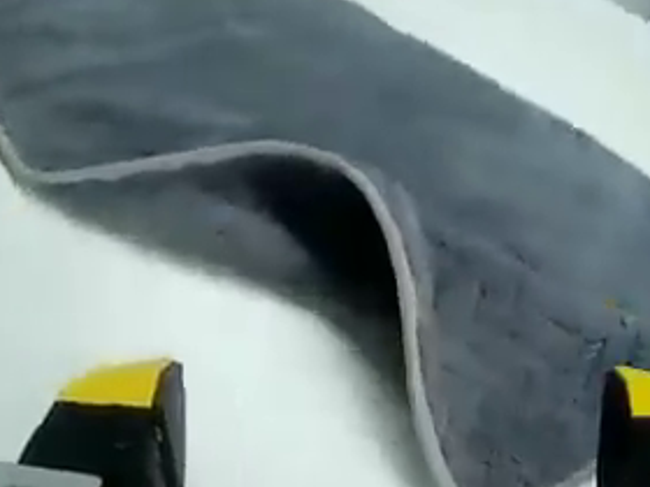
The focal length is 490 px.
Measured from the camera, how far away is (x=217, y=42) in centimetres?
32.4

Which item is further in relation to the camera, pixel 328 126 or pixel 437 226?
pixel 328 126

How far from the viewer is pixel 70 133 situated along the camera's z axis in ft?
0.77

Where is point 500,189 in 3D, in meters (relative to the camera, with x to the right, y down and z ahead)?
(0.099, -0.029, 0.265)

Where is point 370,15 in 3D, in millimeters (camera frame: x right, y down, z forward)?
(39, -207, 412)

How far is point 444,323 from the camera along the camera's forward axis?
0.20 m

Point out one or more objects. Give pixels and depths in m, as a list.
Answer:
- towel [189, 70]: 0.294 m
- raised ripple [386, 198]: 0.178 m

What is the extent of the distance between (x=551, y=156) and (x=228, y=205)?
8.52 inches

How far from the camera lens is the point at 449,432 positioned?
0.16 m

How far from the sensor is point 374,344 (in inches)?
7.63

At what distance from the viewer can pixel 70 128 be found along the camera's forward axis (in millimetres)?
235

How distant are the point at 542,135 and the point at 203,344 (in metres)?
0.27

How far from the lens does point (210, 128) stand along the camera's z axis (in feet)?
0.84

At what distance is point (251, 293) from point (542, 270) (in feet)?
0.45

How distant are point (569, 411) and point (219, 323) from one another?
5.58 inches

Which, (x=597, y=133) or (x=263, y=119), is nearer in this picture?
(x=263, y=119)

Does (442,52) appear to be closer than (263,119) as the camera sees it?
No

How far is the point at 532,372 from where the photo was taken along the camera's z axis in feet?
0.61
